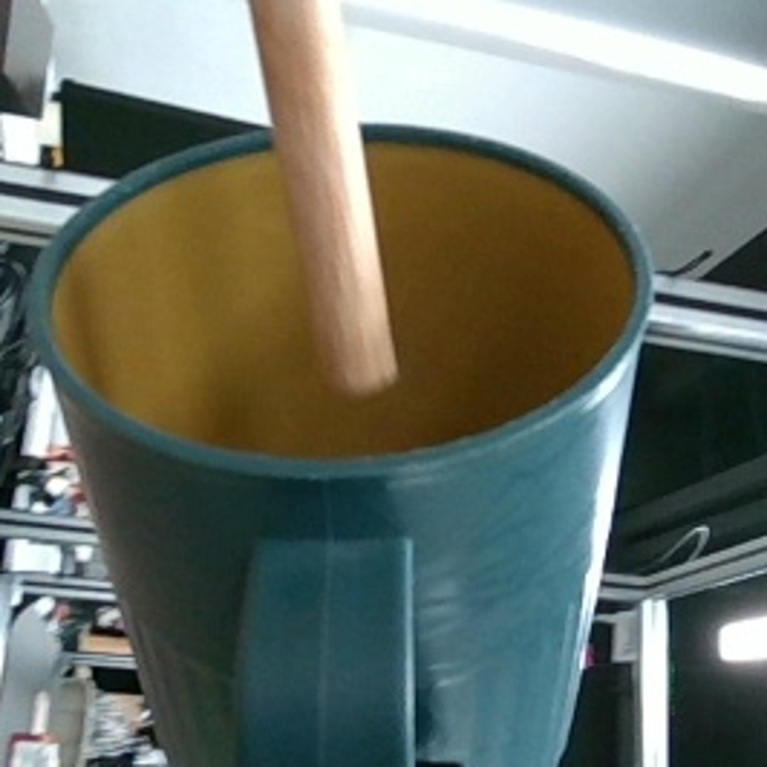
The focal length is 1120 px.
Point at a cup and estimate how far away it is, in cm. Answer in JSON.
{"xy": [356, 578], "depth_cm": 11.1}
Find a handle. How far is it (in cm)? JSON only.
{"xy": [315, 200], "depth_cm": 13.2}
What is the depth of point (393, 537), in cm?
11.4
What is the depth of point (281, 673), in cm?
10.6
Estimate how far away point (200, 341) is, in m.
0.169
